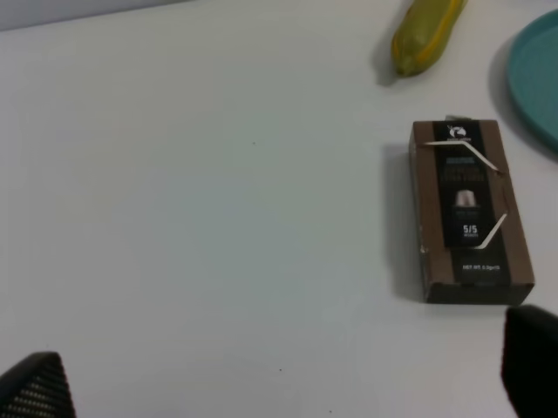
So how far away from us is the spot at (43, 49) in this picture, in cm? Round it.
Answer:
61
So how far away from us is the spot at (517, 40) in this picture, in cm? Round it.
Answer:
51
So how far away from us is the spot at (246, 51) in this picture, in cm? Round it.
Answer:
57
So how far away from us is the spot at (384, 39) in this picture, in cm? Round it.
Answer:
56
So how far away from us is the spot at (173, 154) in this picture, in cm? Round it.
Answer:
50
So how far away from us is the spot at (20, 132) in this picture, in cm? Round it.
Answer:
53
